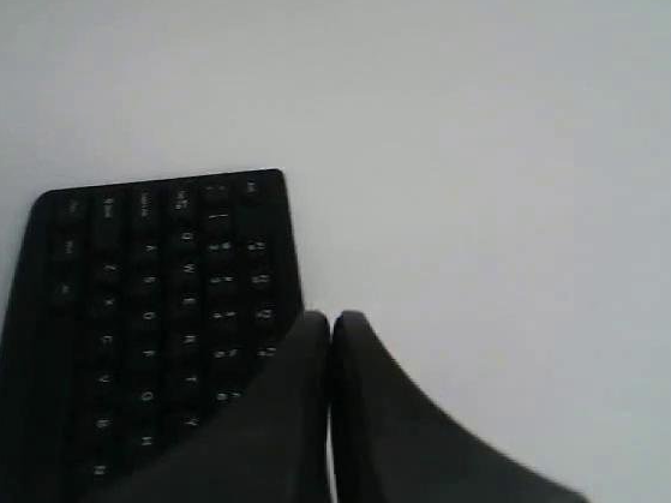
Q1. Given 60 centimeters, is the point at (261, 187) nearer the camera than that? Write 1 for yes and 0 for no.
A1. 1

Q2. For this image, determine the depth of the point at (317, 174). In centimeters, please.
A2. about 35.6 centimeters

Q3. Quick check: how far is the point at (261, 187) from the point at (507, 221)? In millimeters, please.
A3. about 143 millimeters

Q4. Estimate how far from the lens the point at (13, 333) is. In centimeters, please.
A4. about 28.5 centimeters

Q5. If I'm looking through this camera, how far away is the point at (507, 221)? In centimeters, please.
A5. about 34.6 centimeters

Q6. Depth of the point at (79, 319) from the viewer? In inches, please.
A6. about 11.3 inches

